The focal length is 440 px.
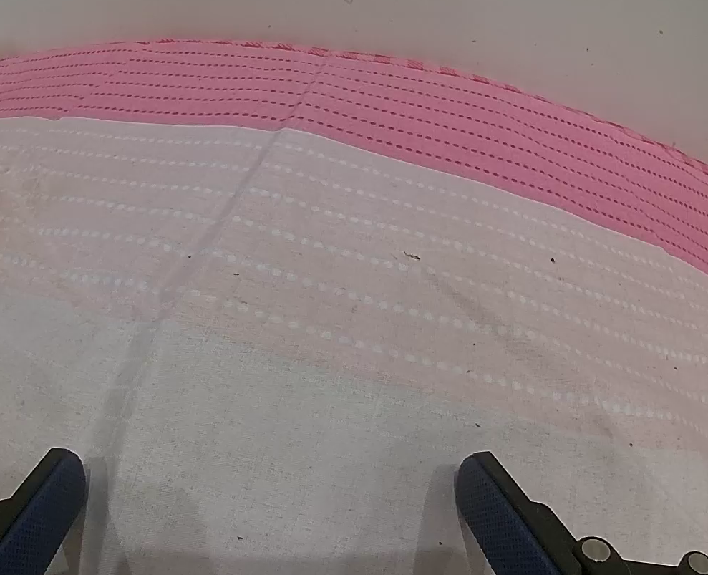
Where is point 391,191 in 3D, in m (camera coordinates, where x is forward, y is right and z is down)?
(0.195, 0.018, -0.043)

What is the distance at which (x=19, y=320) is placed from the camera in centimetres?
12.1

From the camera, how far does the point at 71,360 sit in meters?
0.116

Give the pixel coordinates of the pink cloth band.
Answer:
(411, 113)

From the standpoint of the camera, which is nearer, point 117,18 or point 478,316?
point 478,316

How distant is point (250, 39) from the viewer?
314mm

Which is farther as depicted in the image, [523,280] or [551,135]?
[551,135]

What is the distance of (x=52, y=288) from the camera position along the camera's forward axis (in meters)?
0.133

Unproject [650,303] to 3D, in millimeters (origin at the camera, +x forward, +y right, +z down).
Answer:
(180, 146, 4)

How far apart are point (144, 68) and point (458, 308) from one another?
27.6cm

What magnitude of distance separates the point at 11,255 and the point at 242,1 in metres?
0.270

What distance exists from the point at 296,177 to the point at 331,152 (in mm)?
29

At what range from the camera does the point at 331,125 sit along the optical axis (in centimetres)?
22.7

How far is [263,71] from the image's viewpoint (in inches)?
10.69

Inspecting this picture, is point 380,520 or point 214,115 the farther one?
point 214,115

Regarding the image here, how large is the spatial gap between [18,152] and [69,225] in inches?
3.77

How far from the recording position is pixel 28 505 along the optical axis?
0.203 feet

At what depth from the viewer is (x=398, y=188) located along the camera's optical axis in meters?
0.197
